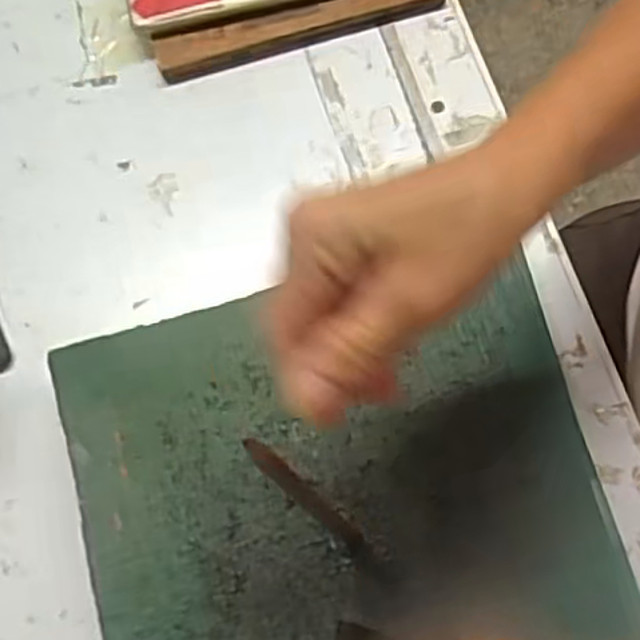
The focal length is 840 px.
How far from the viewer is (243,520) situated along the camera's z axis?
15.66 inches

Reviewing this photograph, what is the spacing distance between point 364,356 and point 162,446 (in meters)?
0.177

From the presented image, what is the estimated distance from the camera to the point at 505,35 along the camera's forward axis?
53.90 inches

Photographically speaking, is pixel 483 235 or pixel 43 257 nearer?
pixel 483 235

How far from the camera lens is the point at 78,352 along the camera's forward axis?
17.36 inches

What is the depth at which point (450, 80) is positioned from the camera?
0.488 metres

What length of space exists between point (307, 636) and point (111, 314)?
20.2 centimetres

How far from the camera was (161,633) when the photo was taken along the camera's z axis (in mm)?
388

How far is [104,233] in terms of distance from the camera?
0.489 m

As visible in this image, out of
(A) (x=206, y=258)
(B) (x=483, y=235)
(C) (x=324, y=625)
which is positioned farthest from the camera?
(A) (x=206, y=258)

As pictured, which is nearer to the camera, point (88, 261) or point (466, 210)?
point (466, 210)

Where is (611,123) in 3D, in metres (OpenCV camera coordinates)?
(0.106, -0.071, 0.291)

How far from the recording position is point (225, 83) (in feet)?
1.683

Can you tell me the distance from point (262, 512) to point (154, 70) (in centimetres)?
27.8

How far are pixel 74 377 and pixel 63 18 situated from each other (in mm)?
248

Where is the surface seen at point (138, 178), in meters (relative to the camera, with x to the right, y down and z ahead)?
(-0.102, -0.082, 0.495)

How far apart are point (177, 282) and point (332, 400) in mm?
219

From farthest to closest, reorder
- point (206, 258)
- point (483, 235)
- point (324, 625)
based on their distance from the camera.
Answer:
point (206, 258)
point (324, 625)
point (483, 235)

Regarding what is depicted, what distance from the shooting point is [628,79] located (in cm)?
29.6

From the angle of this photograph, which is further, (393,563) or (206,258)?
(206,258)

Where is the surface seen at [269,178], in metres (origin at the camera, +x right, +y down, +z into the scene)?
(-0.028, -0.082, 0.486)

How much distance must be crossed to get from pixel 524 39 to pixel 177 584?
120.6cm

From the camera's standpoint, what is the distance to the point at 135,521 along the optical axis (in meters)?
0.406
